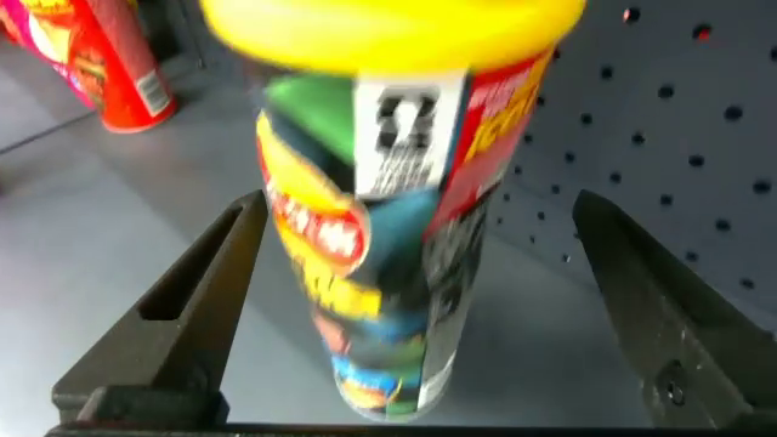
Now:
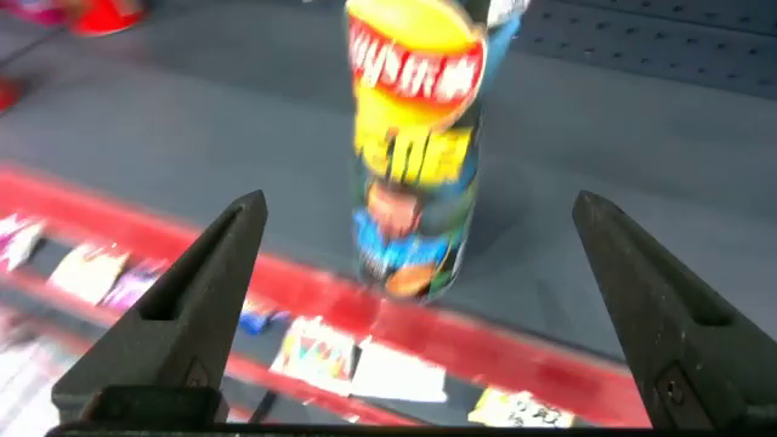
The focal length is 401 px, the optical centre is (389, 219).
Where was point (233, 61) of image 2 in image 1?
[224, 201]
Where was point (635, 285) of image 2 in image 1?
on the gripper
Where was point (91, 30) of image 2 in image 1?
[112, 125]
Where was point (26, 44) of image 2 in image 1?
[56, 126]
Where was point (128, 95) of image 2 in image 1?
[86, 223]
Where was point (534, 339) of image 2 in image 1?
out of view
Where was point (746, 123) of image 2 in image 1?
out of view
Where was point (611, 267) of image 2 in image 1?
on the gripper
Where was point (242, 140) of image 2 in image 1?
hidden
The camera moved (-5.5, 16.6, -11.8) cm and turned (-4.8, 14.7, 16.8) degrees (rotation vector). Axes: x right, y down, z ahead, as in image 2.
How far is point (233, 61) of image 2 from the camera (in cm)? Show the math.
In image 1: (224, 201)
Lens distortion: small
Corrected for the turn = (224, 201) rotated by (4.8, -14.7, -16.8) degrees = (84, 235)
Shift in y = 235 - 61 = 174 px
Pixels from centre = 235 - 219 = 16 px
Depth = (focal length * move down - pixels from centre * move ahead) / shift = (401 * 16.6 - 16 * (-11.8)) / 174 = (6656.6 - (-188.8)) / 174 = 6845.4 / 174 = 39.3 cm
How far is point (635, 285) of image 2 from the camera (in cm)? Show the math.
In image 1: it moves with the camera, so can't triangulate
Depth by eye: about 9.3 cm
